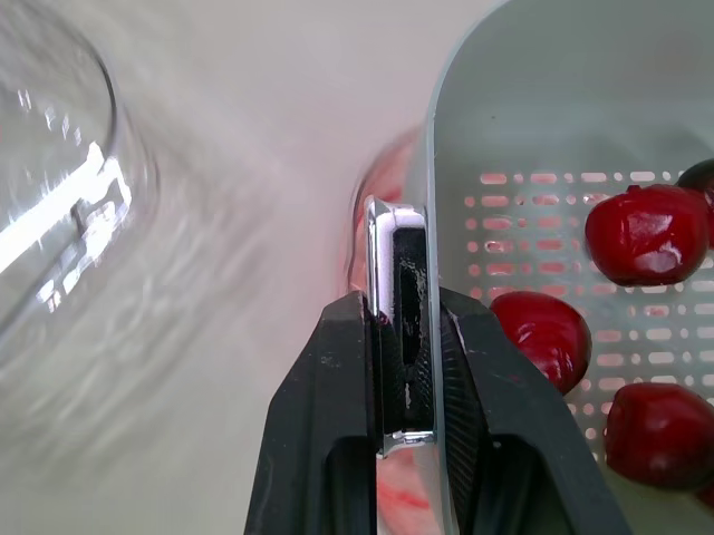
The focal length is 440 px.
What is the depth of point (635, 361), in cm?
13.7
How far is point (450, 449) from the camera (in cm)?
7.0
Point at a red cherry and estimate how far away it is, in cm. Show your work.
Location: (648, 233)
Endpoints: (644, 189), (649, 285)
Span in the image = sqrt((649 - 644)**2 + (285 - 189)**2) = 96 px
Actual span ~ 2.9 cm
Distance = focal length * actual span / span in the image = 440 * 2.9 / 96 = 13.3 cm
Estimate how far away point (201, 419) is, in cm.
19.9
